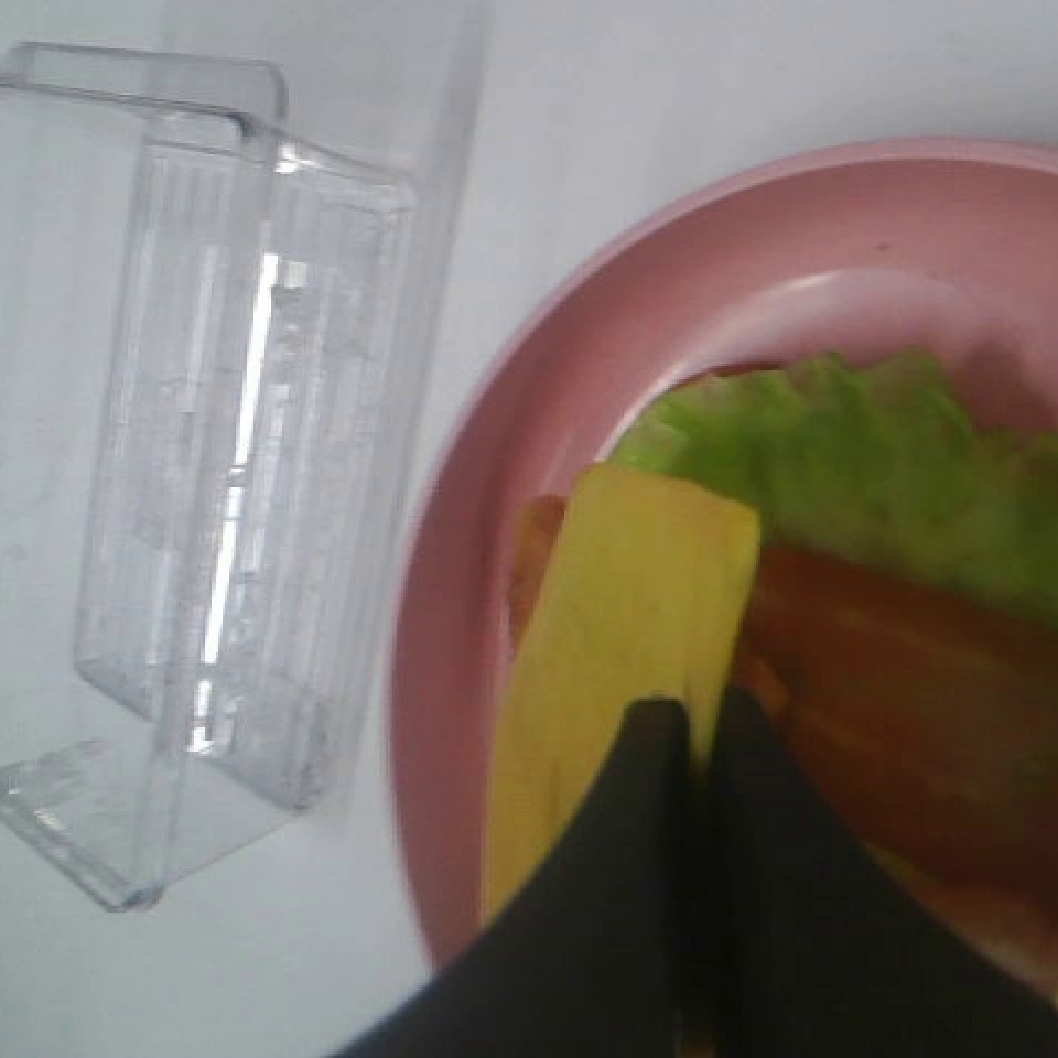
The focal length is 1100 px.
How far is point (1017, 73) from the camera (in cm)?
19.6
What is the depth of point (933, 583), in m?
0.17
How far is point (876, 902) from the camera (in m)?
0.08
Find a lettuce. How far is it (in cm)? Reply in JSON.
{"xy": [860, 463], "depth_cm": 18.1}
